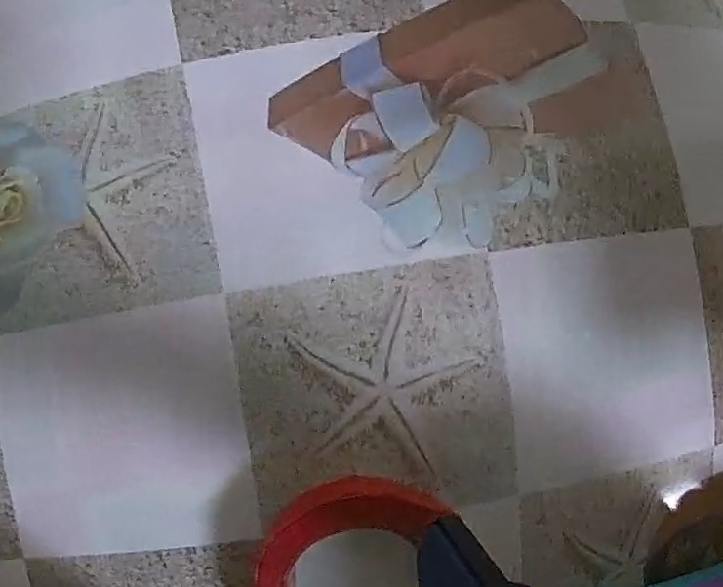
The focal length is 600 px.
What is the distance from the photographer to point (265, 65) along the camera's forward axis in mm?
148

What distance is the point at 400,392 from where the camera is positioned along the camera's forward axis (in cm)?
14.5

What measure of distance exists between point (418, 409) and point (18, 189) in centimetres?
11.9

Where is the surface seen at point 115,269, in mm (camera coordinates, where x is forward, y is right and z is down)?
(140, -61, -7)

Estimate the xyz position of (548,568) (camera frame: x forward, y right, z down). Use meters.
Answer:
(0.146, 0.055, 0.071)

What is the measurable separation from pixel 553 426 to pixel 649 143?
0.09 m

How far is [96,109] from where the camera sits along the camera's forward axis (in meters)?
0.14

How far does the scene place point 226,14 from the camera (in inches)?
5.84

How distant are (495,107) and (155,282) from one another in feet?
0.33

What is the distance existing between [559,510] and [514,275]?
6.2 cm

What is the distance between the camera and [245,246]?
144 mm

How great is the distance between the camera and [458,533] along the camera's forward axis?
105 mm

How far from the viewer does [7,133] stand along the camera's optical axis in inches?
5.51

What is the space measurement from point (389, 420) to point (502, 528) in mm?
43

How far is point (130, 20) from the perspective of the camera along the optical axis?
146mm

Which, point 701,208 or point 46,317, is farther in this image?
point 701,208

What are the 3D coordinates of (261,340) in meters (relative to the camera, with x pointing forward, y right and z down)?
(0.143, -0.024, 0.011)

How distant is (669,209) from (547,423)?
0.07m

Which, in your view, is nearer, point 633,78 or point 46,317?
point 46,317

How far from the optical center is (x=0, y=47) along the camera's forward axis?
14.2 centimetres
